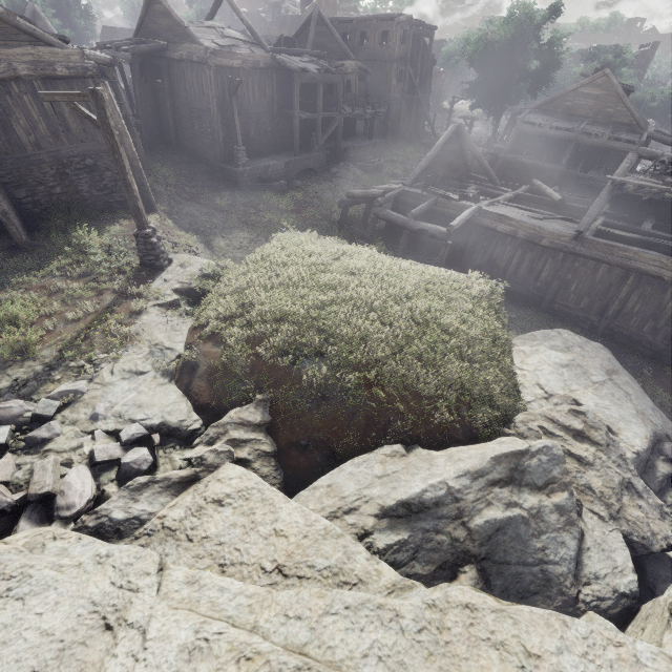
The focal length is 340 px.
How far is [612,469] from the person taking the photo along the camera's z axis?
25.2 feet

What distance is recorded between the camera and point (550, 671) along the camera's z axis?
3572 mm

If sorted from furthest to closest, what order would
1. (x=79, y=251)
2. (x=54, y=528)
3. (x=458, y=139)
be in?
1. (x=458, y=139)
2. (x=79, y=251)
3. (x=54, y=528)

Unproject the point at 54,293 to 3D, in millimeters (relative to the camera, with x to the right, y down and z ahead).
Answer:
(-8168, -1232, 9734)

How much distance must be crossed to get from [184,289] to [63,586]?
7948 mm

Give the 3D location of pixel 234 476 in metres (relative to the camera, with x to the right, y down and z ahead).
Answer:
(-1.86, 2.57, 6.16)

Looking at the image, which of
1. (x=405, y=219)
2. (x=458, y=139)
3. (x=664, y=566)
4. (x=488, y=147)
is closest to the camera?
(x=664, y=566)

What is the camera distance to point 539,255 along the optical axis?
51.8ft

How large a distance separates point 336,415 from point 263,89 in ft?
81.7

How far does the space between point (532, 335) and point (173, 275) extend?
13.5m

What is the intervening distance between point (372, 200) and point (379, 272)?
1286 cm

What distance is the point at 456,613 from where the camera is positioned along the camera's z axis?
4.10 m

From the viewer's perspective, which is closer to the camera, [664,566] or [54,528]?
[54,528]

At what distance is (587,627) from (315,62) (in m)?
30.9

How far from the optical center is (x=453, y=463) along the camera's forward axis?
6.39 meters

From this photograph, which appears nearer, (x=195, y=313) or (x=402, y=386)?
(x=402, y=386)

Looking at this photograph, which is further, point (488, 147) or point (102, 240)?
point (488, 147)

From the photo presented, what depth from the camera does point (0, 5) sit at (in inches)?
415

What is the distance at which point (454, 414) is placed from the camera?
756 cm

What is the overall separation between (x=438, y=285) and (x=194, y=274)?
7.81 metres

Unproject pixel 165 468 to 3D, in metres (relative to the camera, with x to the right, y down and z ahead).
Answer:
(-3.40, 2.65, 6.70)

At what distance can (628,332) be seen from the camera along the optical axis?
47.4 ft

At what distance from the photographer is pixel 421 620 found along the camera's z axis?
4066 millimetres
